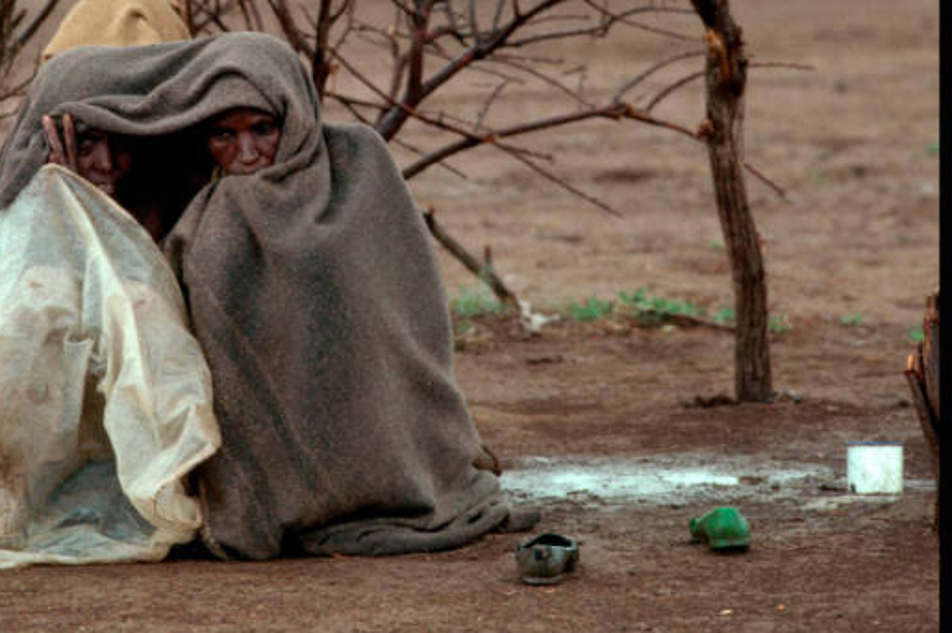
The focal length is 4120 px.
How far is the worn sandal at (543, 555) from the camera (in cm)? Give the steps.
Edge pixels: (515, 558), (579, 558)
True span ≈ 13.5 cm
Apparent span = 579 − 515 = 64 px
Depth = focal length × true span ÷ apparent span = 4120 × 13.5 ÷ 64 = 869.1 cm
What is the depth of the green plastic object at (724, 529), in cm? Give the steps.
Edge pixels: (688, 529), (750, 529)
True span ≈ 13.9 cm
Apparent span = 750 − 688 = 62 px
Depth = focal length × true span ÷ apparent span = 4120 × 13.9 ÷ 62 = 923.7 cm
